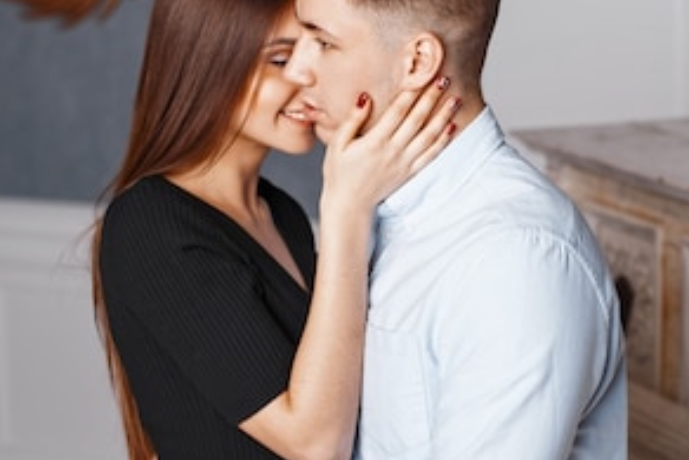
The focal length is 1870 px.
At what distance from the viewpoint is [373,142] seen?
1.82 metres

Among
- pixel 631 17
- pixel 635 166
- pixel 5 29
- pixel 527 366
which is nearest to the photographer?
pixel 527 366

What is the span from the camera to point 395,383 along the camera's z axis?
1862 millimetres

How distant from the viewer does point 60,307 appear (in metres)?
5.10

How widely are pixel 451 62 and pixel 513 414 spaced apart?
36cm

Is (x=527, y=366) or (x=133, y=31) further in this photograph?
(x=133, y=31)

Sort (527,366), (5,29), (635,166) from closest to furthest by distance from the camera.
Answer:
1. (527,366)
2. (635,166)
3. (5,29)

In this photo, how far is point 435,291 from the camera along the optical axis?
1790mm

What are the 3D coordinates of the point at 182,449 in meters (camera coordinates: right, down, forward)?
(-0.19, 0.25, 2.18)

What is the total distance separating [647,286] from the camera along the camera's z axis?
2865 millimetres

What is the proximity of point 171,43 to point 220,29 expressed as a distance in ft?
0.21

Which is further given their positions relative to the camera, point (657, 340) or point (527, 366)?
point (657, 340)

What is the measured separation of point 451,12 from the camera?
5.91 feet

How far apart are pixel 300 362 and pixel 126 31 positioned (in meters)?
3.11

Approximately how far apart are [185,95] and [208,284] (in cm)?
29

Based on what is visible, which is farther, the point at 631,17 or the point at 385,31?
the point at 631,17

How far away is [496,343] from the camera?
169cm

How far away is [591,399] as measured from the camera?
73.2 inches

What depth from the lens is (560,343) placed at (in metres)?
1.70

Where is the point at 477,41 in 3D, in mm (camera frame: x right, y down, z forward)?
(131, -185, 1835)

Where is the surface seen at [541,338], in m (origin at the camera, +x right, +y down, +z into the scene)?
(0.18, 0.10, 1.69)

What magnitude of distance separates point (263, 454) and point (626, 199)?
94 centimetres

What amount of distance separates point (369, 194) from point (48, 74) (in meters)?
3.32
